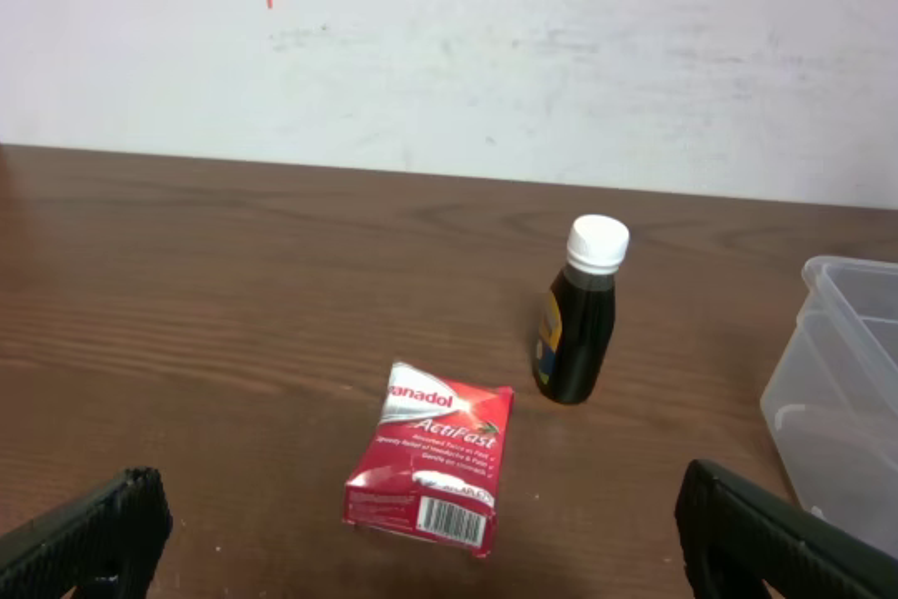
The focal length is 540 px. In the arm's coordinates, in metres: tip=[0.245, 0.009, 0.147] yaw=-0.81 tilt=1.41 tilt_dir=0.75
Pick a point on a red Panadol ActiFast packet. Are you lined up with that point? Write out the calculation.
Red Panadol ActiFast packet: at (431, 458)
Spot straight below the gripper: below the picture
Gap right in the picture ≈ 0.018 m
Gap up in the picture ≈ 0.103 m
Picture right, in the arm's axes = (cos(yaw), sin(yaw)) = (cos(-0.81), sin(-0.81)) = (0.689, -0.724)
Picture up, in the arm's axes = (-sin(yaw), cos(yaw)) = (0.724, 0.689)
Move = gap right · picture right + gap up · picture up = 0.018 · (0.689, -0.724) + 0.103 · (0.724, 0.689) = (0.087, 0.058) m
Target = tip + move = (0.245, 0.009) + (0.087, 0.058) = (0.332, 0.067) m
Distance to move = √(0.087² + 0.058²) = 0.105 m
Lined up (within 0.02 m)? 0.105 ≥ 0.02, so no
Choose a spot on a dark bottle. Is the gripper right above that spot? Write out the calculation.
Dark bottle: at (577, 313)
Spot straight below the gripper: below the picture
Gap right in the picture ≈ 0.096 m
Gap up in the picture ≈ 0.174 m
Picture right, in the arm's axes = (cos(yaw), sin(yaw)) = (cos(-0.81), sin(-0.81)) = (0.689, -0.724)
Picture up, in the arm's axes = (-sin(yaw), cos(yaw)) = (0.724, 0.689)
Move = gap right · picture right + gap up · picture up = 0.096 · (0.689, -0.724) + 0.174 · (0.724, 0.689) = (0.192, 0.050) m
Target = tip + move = (0.245, 0.009) + (0.192, 0.050) = (0.437, 0.059) m
Distance to move = √(0.192² + 0.050²) = 0.198 m
Lined up (within 0.02 m)? 0.198 ≥ 0.02, so no
